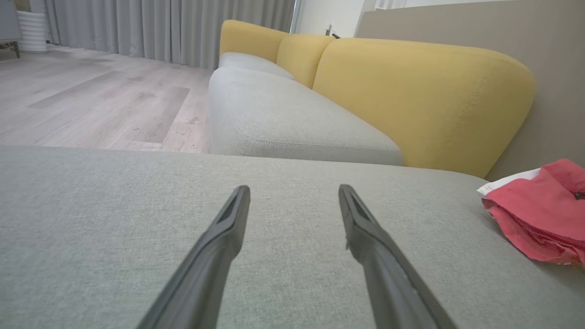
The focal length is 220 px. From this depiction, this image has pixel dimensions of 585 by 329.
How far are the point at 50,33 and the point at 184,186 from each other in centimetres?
391.9

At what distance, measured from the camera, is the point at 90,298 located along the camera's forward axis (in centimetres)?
12.9

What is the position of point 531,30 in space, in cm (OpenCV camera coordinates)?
(80.2, -48.3, 68.9)

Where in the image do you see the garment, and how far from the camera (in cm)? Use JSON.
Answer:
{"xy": [539, 214], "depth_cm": 27.3}

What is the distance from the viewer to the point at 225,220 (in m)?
0.09

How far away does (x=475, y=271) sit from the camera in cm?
21.9

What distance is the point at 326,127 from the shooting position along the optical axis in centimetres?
64.8

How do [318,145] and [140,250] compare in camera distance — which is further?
[318,145]

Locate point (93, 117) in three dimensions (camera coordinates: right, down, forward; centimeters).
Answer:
(-104.6, -30.0, 113.7)

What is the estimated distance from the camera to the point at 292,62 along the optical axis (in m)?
1.96

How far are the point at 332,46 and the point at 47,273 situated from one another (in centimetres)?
155.8

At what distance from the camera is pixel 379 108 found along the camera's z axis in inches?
35.98

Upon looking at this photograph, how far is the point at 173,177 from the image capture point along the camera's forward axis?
25.5cm

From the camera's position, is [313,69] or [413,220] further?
[313,69]

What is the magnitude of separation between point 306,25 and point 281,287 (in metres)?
3.03

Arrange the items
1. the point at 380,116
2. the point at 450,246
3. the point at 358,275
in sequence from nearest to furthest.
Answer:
the point at 358,275, the point at 450,246, the point at 380,116

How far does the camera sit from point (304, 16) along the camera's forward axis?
2686 mm

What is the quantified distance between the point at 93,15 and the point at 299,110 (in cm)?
345.1
